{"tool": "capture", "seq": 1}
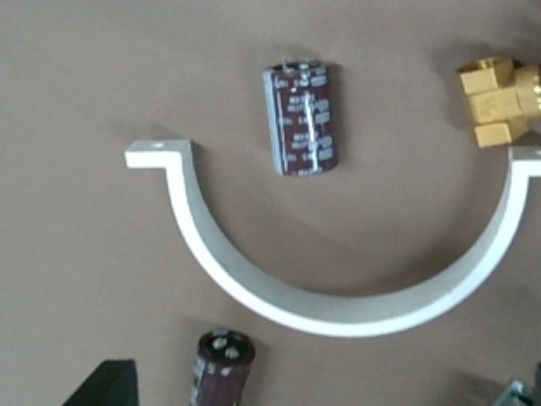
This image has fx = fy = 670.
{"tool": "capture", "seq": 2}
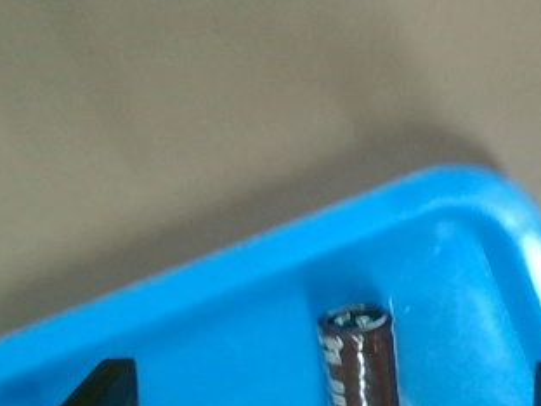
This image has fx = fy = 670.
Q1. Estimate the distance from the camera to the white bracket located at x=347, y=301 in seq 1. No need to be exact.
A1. Roughly 34 centimeters from the viewpoint.

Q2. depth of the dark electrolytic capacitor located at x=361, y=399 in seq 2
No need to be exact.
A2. The depth is 25 centimeters.

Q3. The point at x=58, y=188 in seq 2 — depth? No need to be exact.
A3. Depth: 28 centimeters.

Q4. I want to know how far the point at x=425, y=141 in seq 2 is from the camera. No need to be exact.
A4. Somewhere near 26 centimeters.

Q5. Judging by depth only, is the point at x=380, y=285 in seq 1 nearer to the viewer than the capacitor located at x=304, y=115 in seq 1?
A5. no

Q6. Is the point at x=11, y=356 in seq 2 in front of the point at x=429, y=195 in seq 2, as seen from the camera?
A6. no

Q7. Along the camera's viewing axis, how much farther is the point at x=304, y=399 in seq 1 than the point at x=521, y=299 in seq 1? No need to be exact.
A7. It's 5 centimeters deeper.

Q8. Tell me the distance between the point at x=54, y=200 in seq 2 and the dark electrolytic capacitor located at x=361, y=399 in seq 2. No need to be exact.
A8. About 14 centimeters.

